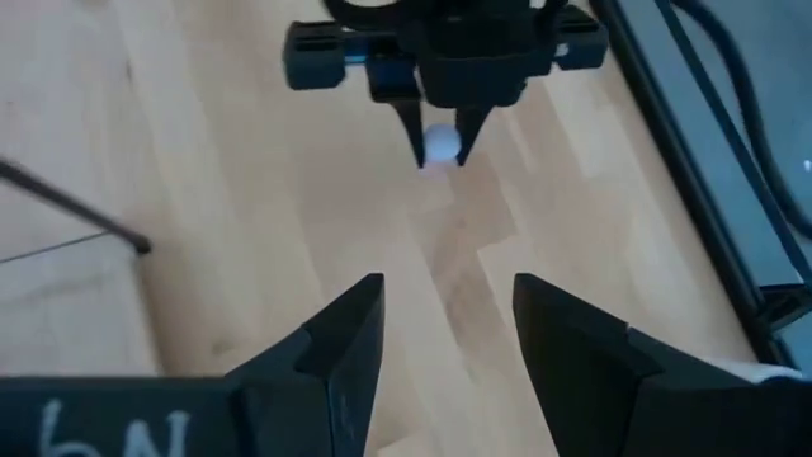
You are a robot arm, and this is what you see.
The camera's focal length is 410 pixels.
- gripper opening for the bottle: 2.3 cm
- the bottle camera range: 28.2 cm
